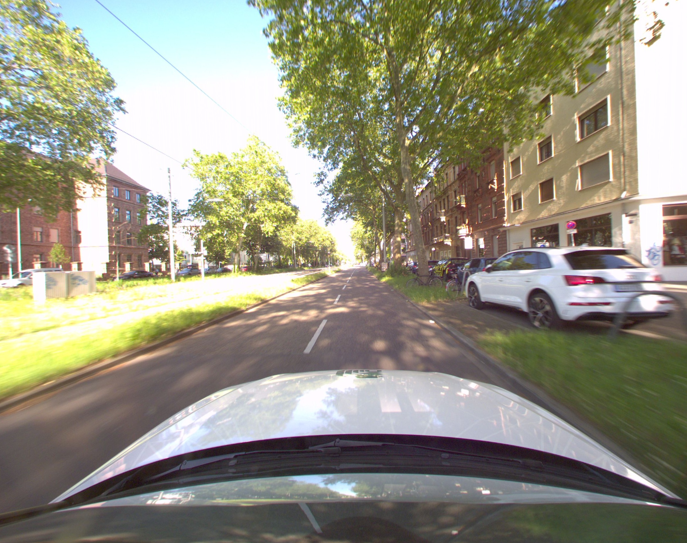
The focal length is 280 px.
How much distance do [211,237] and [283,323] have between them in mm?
39079

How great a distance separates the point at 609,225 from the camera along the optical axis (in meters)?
14.4

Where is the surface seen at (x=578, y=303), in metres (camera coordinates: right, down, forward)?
(3.94, 0.52, 4.53)

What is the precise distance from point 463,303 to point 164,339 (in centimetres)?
828

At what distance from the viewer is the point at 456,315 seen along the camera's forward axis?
727 cm

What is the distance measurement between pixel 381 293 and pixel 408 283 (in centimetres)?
156

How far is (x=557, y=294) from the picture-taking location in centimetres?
484

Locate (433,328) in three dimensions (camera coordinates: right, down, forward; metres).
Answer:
(2.12, 1.30, 6.48)

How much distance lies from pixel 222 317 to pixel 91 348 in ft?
11.4

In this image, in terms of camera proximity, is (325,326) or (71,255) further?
(71,255)

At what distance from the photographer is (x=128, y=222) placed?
50.2 metres

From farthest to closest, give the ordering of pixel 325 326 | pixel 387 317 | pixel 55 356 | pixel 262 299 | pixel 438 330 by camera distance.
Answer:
pixel 262 299 > pixel 387 317 > pixel 325 326 > pixel 438 330 > pixel 55 356

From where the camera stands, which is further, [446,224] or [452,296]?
[446,224]

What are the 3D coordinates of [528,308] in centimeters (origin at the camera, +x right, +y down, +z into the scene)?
(379, 74, 557)

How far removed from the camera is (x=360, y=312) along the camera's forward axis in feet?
28.8

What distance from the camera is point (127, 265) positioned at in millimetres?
43324

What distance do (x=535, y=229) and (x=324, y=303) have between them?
19531 millimetres

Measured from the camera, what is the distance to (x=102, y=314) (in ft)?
29.0

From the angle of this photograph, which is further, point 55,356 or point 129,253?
point 129,253

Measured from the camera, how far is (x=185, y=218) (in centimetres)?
3781

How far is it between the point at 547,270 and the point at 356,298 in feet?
26.2

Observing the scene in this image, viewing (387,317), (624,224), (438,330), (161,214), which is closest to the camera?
(438,330)

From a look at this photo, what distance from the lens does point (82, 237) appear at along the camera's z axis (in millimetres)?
45823
